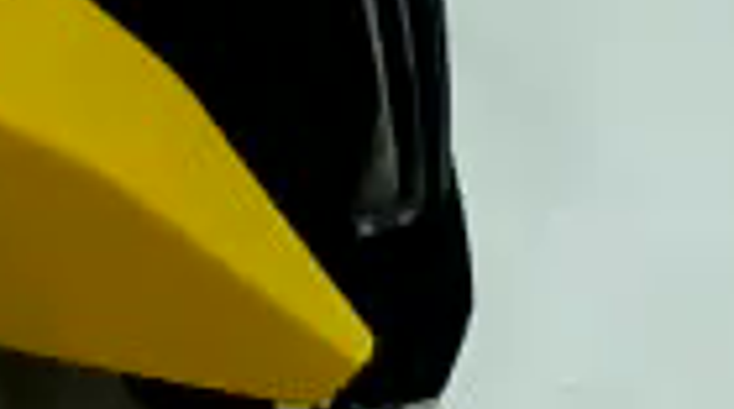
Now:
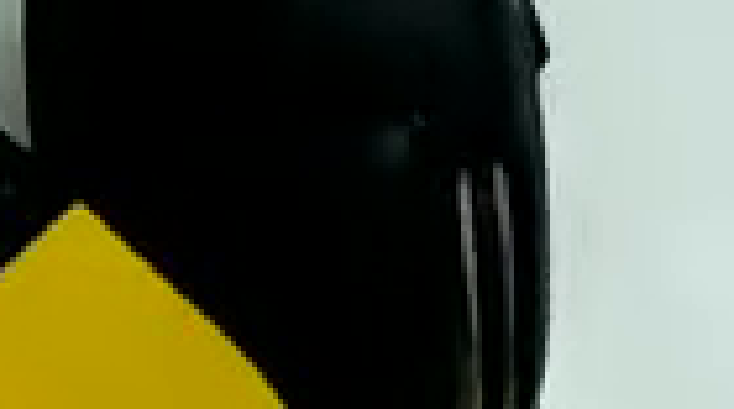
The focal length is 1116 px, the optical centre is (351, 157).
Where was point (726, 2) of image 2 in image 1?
out of view
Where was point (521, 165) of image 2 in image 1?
out of view
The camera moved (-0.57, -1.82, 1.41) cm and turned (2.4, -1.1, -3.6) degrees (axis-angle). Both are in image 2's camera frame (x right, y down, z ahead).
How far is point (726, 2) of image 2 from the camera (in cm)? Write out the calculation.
In image 1: out of view, so can't triangulate
Depth: about 19.7 cm
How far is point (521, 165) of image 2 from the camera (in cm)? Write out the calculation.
In image 1: out of view, so can't triangulate
Depth: about 8.6 cm
